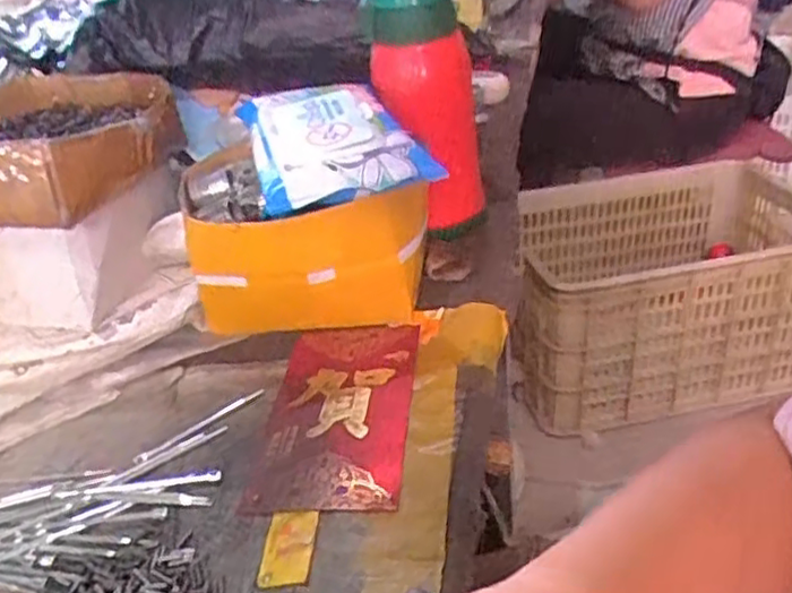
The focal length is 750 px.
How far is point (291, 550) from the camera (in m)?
0.374
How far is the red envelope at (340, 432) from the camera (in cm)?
45.8
